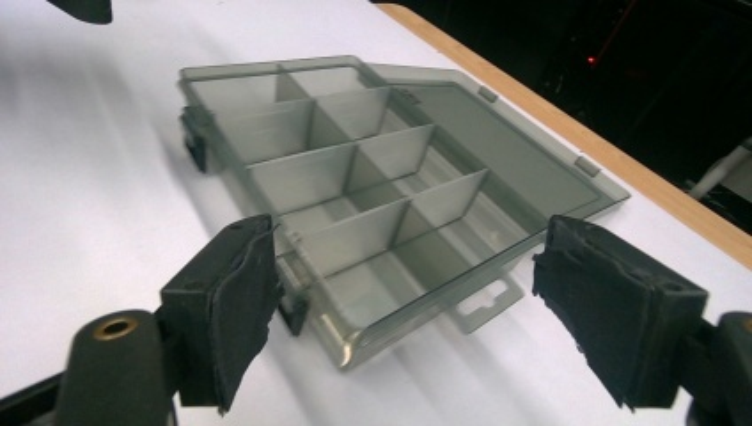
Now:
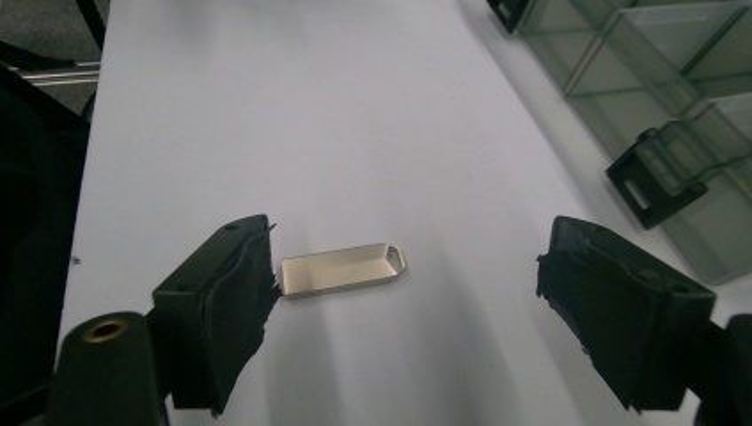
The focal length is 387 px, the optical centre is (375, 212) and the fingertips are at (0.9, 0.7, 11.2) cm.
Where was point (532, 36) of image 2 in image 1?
[221, 174]
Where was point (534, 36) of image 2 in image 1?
[222, 174]
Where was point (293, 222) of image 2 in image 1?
out of view
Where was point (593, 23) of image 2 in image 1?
[238, 173]
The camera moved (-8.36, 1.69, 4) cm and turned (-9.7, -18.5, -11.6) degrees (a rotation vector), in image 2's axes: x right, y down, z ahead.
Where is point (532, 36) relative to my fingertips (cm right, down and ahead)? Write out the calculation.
In image 1: (221, 174)
Lens distortion: small
With the camera's turn undone = (221, 174) rotated by (9.7, 18.5, 11.6) degrees = (367, 94)
Parallax in x = 367 - 532 = -165 px
Pixels from centre = 367 - 375 = -8 px
Depth = (focal length * move right - pixels from centre * move ahead) / parallax = (387 * (-8.36) - (-8) * 4) / (-165) = (-3235.32 - (-32)) / (-165) = -3203.32 / (-165) = 19.4 cm
Right of the camera ~ 8.0 cm
Down from the camera ~ -9.0 cm
Offset = (right, down, depth) - fingertips = (8.0, -9.0, 19.4) - (0.9, 0.7, 11.2) = (7.1, -9.7, 8.2) cm
Would closing now pinch that exact spot? no
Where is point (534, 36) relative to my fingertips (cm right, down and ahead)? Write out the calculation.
In image 1: (222, 174)
Lens distortion: small
With the camera's turn undone = (222, 174) rotated by (9.7, 18.5, 11.6) degrees = (368, 94)
Parallax in x = 368 - 534 = -166 px
Pixels from centre = 368 - 375 = -7 px
Depth = (focal length * move right - pixels from centre * move ahead) / parallax = (387 * (-8.36) - (-7) * 4) / (-166) = (-3235.32 - (-28)) / (-166) = -3207.32 / (-166) = 19.3 cm
Right of the camera = (x - centre x) * depth / focal length = (534 - 375) * 19.3 / 387 = 7.9 cm
Down from the camera = (y - centre y) * depth / focal length = (36 - 212) * 19.3 / 387 = -8.8 cm
Offset = (right, down, depth) - fingertips = (7.9, -8.8, 19.3) - (0.9, 0.7, 11.2) = (7.0, -9.5, 8.1) cm
Would closing now pinch that exact spot? no
